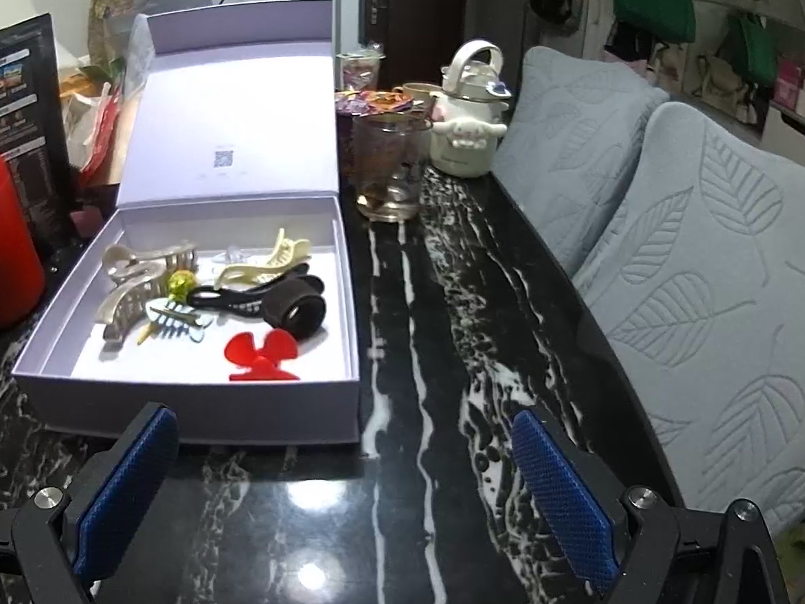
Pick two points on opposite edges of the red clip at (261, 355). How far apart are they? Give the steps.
Real size ≈ 4.6 cm
Edges: (226, 357), (297, 354)
Apparent size = √((297 - 226)² + (357 - 354)²) = 71 px
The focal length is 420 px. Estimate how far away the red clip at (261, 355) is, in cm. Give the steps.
Distance = focal length · real size / apparent size = 420 · 4.6 / 71 = 27.2 cm
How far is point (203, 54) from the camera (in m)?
0.434
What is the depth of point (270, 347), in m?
0.263
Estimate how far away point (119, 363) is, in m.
0.288
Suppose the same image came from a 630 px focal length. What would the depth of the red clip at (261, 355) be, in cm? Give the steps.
Distance = focal length · real size / apparent size = 630 · 4.6 / 71 = 40.8 cm
